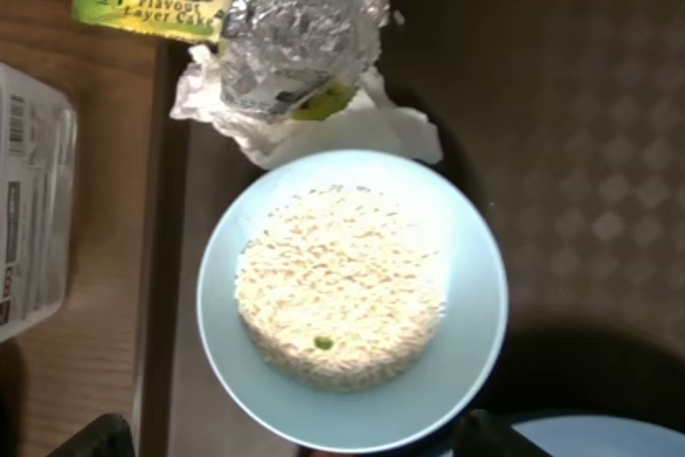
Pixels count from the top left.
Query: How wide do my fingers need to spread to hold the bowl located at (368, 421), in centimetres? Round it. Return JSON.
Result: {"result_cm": 12}
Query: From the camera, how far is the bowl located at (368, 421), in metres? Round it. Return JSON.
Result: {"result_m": 0.22}
